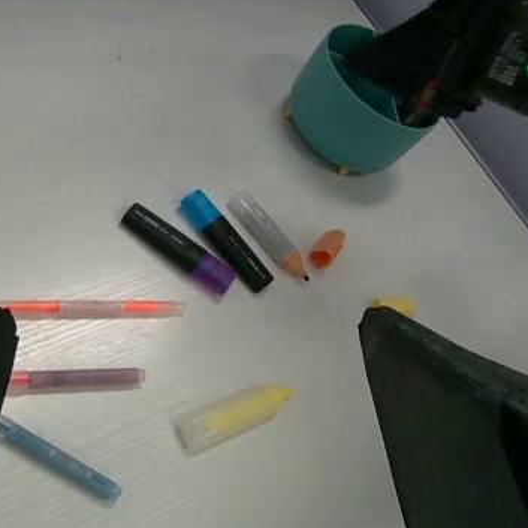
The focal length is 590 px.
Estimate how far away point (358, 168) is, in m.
0.627
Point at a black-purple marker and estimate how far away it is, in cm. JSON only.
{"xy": [178, 249], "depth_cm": 47.6}
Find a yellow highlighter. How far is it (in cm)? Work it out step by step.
Location: (232, 419)
Opposite edges: (227, 395), (242, 432)
Size in the image = sqrt((242 - 227)**2 + (432 - 395)**2) = 40 px
Physical size ~ 2.9 cm
Distance from the camera = focal length * physical size / size in the image = 590 * 2.9 / 40 = 42.8 cm
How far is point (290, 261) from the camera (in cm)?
53.1
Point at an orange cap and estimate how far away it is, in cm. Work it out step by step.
Location: (326, 247)
Opposite edges: (312, 264), (343, 232)
Size in the image = sqrt((343 - 312)**2 + (264 - 232)**2) = 45 px
Physical size ~ 4.5 cm
Distance from the camera = focal length * physical size / size in the image = 590 * 4.5 / 45 = 59.0 cm
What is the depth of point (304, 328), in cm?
51.0
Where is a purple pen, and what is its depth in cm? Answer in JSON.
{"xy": [77, 377], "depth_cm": 39.3}
